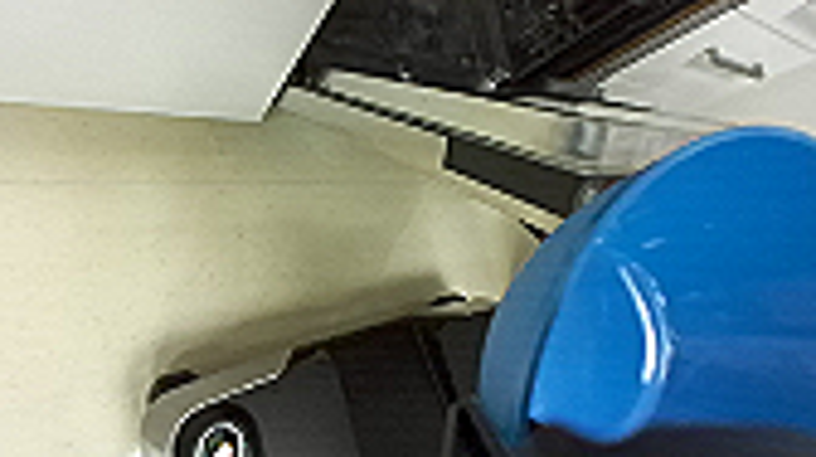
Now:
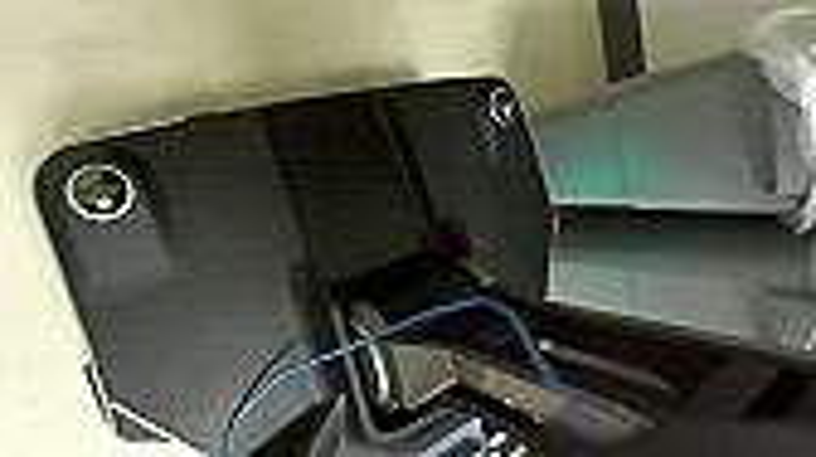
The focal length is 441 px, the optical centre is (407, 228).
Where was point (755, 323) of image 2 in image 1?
out of view
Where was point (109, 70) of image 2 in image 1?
[199, 300]
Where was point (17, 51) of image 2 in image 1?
[134, 291]
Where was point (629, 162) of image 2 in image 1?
hidden
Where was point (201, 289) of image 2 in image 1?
out of view
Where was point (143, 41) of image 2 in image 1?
[228, 274]
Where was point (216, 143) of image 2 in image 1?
[302, 390]
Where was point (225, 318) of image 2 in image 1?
out of view
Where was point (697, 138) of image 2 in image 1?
hidden
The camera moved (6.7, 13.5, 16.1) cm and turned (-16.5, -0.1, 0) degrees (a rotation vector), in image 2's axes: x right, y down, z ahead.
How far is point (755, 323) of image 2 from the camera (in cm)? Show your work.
In image 1: out of view, so can't triangulate
Estimated depth ≈ 67.0 cm
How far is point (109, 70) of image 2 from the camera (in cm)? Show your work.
In image 1: (199, 300)
Lens distortion: small
Without the rotation = (199, 300) rotated by (16.5, 0.1, 0) degrees = (201, 172)
Parallax in y = 172 − 70 = 102 px
Pixels from centre = 172 − 228 = -56 px
Depth = (focal length × move down − pixels from centre × move ahead) ÷ parallax = (441 × 13.5 − (-56) × 16.1) ÷ 102 = (5953.5 − (-901.6)) ÷ 102 = 6855.1 ÷ 102 = 67.2 cm
